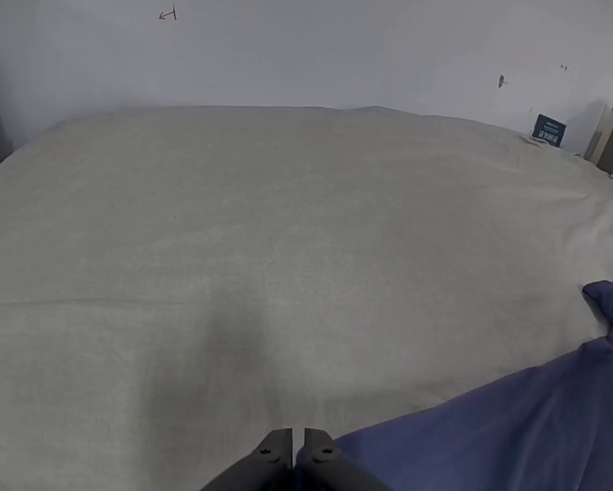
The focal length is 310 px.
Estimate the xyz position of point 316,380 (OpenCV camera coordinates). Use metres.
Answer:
(0.008, 0.097, 0.209)

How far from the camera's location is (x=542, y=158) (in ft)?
2.390

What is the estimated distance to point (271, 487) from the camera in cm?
6.6

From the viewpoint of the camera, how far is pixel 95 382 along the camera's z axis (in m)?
0.182

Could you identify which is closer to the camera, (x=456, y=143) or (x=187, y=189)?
(x=187, y=189)

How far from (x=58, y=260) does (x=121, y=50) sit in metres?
0.703

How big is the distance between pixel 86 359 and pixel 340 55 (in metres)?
0.868

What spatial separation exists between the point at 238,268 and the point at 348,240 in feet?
0.400

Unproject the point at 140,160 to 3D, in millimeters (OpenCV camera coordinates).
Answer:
(-272, -151, 464)

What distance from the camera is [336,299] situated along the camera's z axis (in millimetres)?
269

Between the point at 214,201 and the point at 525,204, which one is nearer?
the point at 214,201

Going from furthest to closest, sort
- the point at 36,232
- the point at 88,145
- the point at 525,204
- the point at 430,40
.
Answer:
the point at 430,40 > the point at 88,145 > the point at 525,204 > the point at 36,232

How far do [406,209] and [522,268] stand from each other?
171mm

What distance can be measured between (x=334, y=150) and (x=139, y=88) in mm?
615

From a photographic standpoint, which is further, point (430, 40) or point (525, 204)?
point (430, 40)

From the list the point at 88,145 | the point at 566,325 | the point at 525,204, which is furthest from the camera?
the point at 88,145

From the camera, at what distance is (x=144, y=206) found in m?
0.354

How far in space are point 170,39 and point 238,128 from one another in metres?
0.388

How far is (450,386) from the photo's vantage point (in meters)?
0.212

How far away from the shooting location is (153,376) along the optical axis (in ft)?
0.638

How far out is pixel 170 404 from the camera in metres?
0.181

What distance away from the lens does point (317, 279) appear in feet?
0.934

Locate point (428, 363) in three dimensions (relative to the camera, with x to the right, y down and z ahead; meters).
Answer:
(0.101, 0.093, 0.227)
